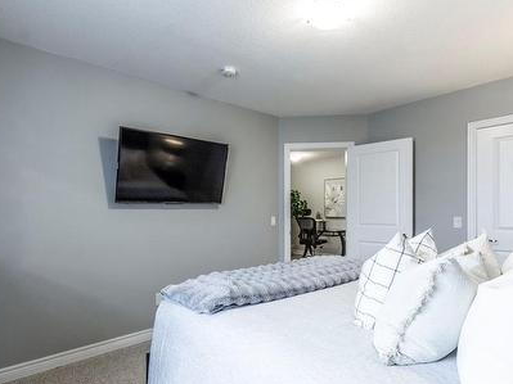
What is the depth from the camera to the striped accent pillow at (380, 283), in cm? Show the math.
Opposite edges: (409, 240), (354, 315)
Actual size parallel to the image plane ≈ 36.7 cm
Size in the image = √((409 − 354)² + (315 − 240)²) = 93 px
Focal length ≈ 330 px
Depth = focal length × actual size ÷ size in the image = 330 × 36.7 ÷ 93 = 130.2 cm
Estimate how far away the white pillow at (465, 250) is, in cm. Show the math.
Opposite edges: (439, 256), (486, 234)
Actual size parallel to the image plane ≈ 22.4 cm
Size in the image = √((486 − 439)² + (256 − 234)²) = 52 px
Depth = focal length × actual size ÷ size in the image = 330 × 22.4 ÷ 52 = 142.2 cm
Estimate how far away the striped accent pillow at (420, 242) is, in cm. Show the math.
Opposite edges: (419, 233), (428, 260)
Actual size parallel to the image plane ≈ 12.8 cm
Size in the image = √((428 − 419)² + (260 − 233)²) = 28 px
Depth = focal length × actual size ÷ size in the image = 330 × 12.8 ÷ 28 = 150.9 cm
